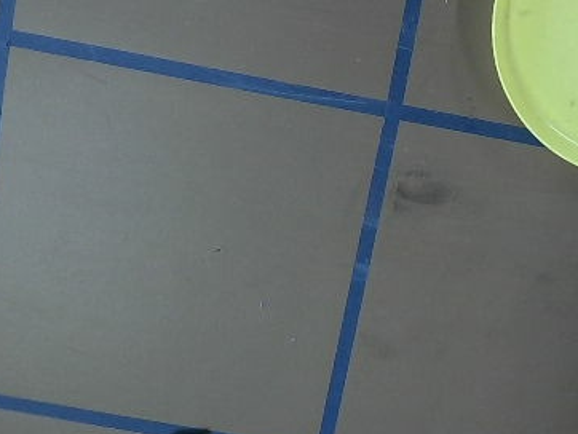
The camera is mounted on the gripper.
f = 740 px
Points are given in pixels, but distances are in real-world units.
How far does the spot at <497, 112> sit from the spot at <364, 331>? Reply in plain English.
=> A string stretched from the spot at <364, 331> to the spot at <497, 112> would measure 16.7 cm.
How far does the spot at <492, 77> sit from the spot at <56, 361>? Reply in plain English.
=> A string stretched from the spot at <56, 361> to the spot at <492, 77> would measure 33.9 cm.
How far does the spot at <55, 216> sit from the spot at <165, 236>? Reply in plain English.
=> A string stretched from the spot at <165, 236> to the spot at <55, 216> would measure 7.1 cm.
